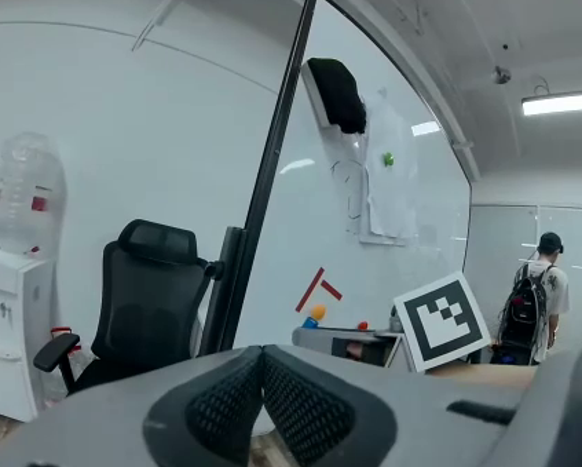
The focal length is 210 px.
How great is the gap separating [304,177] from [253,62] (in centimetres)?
144.2

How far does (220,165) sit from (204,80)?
0.558 metres

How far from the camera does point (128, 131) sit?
2.652 ft

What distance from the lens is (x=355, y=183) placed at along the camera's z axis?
377 millimetres

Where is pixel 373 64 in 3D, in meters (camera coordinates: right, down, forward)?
(0.212, -0.408, 0.423)

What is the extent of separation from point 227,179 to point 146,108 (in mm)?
607

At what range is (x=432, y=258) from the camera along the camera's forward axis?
2.078ft

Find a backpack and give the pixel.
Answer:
(534, 301)

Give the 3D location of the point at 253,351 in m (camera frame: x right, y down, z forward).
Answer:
(-0.017, 0.060, 0.094)

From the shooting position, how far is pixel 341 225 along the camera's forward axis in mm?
360

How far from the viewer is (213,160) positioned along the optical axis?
108.1 cm

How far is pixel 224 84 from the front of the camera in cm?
109.8

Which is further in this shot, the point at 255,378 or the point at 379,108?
the point at 379,108

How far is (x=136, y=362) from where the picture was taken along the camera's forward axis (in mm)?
681

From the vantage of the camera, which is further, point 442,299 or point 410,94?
point 410,94

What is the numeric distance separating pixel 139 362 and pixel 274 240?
960 millimetres

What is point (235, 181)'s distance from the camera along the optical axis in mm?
1159

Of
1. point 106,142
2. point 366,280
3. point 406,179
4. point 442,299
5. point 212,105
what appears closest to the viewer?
point 442,299
